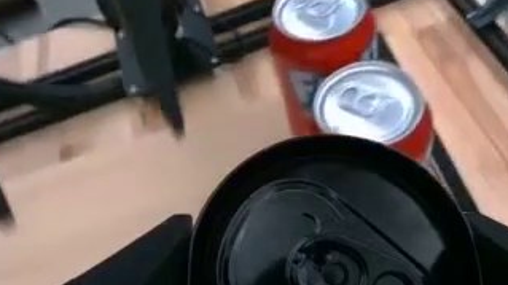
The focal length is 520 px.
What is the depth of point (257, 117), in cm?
42.6
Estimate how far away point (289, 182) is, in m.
0.101
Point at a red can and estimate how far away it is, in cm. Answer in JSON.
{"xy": [322, 16], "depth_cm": 30.2}
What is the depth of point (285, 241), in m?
0.096
